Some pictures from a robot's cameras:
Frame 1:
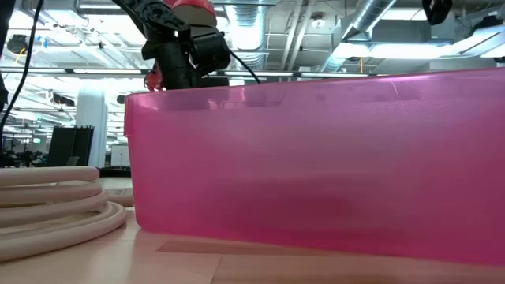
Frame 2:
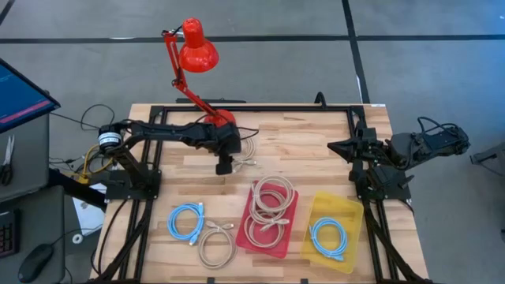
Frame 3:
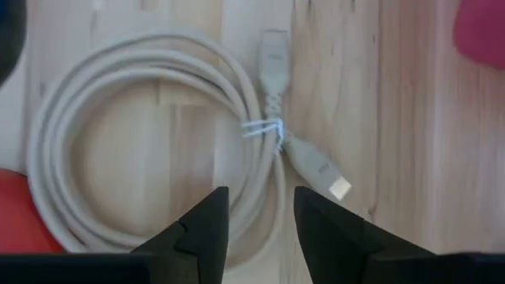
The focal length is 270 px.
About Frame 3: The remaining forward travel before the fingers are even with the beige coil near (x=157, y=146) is 2.9 in.
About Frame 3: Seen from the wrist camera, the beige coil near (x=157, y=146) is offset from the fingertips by 2.5 in left.
